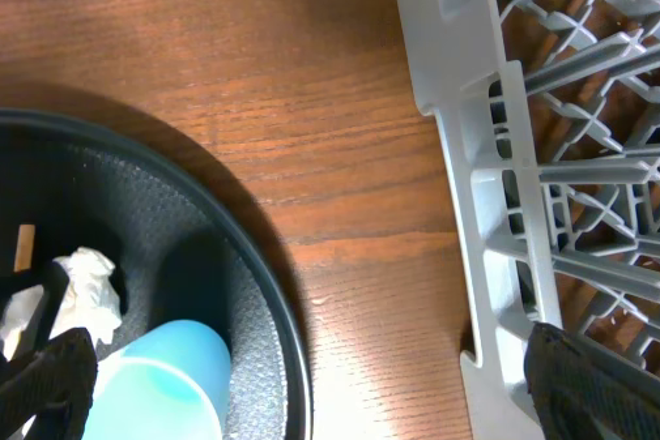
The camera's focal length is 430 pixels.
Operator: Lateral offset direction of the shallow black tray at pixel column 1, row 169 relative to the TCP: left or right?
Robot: Left.
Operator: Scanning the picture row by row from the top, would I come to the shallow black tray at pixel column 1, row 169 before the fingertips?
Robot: Yes.
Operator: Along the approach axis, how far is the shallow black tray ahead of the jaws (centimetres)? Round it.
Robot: 17 cm.
